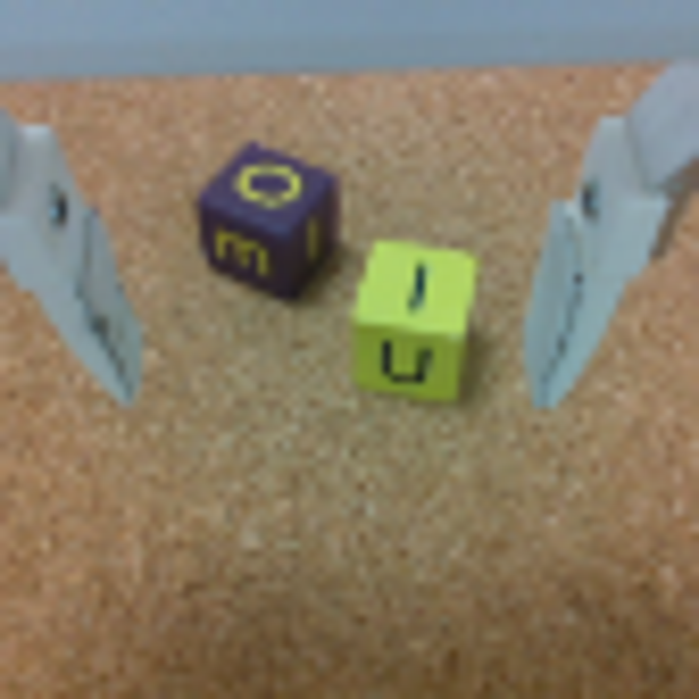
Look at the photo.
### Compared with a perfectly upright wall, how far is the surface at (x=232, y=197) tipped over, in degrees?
87

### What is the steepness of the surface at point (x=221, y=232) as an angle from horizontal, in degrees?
89

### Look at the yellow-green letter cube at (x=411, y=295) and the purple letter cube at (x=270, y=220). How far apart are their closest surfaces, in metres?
0.015

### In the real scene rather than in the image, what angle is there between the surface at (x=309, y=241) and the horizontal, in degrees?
90

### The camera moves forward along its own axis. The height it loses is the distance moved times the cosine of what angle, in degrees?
37

